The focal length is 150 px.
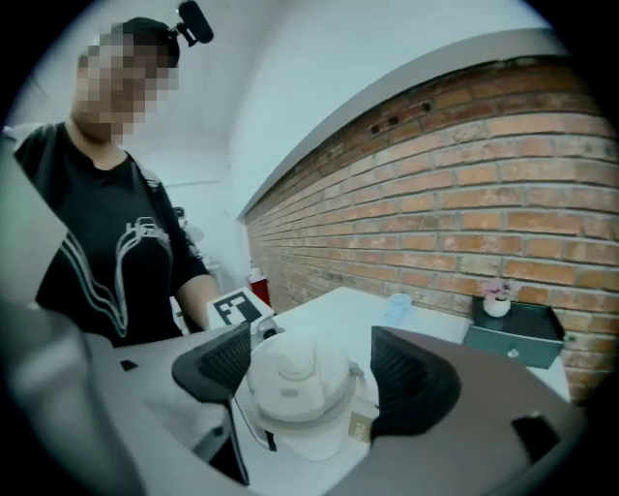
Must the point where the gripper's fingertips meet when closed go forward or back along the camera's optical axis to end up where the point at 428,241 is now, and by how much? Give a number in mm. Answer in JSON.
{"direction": "forward", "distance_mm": 247}

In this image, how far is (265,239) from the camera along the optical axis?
4.997 ft

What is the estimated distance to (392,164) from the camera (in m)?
0.39

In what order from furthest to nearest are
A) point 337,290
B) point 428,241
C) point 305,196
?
point 305,196, point 337,290, point 428,241

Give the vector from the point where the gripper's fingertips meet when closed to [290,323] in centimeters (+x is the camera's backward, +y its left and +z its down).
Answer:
(-33.0, 5.4, 16.9)

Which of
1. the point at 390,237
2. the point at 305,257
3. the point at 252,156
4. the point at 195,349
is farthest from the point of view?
the point at 252,156

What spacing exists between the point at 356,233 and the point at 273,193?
88.9 cm

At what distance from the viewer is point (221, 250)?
2.15 meters

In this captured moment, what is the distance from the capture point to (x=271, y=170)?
805mm

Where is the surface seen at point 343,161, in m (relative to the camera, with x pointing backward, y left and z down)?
(-0.541, -0.141, -0.381)

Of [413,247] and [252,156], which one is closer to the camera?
[413,247]

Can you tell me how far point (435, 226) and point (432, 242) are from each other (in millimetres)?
47

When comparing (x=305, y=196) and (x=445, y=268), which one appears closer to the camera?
(x=445, y=268)

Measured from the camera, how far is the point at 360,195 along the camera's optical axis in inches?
20.43

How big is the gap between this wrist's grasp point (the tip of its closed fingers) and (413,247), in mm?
440

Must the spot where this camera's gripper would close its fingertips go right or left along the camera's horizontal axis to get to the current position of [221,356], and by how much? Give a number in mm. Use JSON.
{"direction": "left", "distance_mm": 36}

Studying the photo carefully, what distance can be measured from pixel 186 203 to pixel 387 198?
8.671 feet

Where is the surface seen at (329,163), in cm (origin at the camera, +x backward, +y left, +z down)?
(-60.8, -8.9, -41.4)

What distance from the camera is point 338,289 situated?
648mm

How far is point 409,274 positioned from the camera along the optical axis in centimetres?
41.6

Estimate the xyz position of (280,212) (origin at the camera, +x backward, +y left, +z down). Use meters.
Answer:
(-1.106, 0.226, -0.315)

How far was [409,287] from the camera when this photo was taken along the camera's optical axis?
0.42 metres

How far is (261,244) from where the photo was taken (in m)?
1.68

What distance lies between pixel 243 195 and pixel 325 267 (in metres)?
1.33

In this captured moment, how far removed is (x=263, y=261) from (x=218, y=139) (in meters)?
2.25

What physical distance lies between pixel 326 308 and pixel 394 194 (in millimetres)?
449
